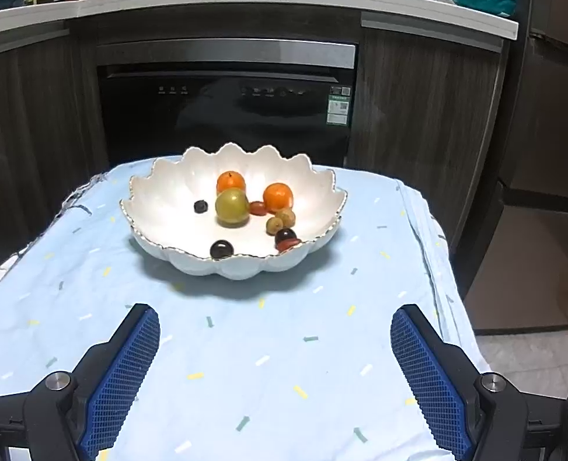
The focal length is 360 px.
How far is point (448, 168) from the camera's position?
754 millimetres

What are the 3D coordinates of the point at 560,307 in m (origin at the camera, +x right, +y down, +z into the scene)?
(0.822, 0.242, 0.812)

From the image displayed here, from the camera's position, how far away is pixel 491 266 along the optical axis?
749mm

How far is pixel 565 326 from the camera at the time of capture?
866mm

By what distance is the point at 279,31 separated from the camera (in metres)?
0.624

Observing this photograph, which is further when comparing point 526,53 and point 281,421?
point 526,53

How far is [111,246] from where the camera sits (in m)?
0.436

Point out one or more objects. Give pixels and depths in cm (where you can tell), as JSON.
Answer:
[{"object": "yellow-green fruit", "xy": [232, 207], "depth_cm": 46.4}, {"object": "white scalloped bowl", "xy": [147, 234]}, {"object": "light blue cloth", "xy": [271, 376], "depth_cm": 30.1}]

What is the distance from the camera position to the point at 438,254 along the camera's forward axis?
0.450 m

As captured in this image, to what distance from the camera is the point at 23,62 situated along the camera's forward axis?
49.0 centimetres

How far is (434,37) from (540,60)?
22.6cm

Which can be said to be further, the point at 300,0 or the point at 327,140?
the point at 327,140

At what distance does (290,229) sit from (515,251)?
1.992 feet

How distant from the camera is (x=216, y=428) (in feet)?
0.833

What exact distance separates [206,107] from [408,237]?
1.670 ft

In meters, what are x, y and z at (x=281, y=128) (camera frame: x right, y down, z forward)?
(-0.004, -0.219, 0.746)

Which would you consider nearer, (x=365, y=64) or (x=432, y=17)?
(x=432, y=17)

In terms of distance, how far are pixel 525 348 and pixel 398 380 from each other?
2.843ft
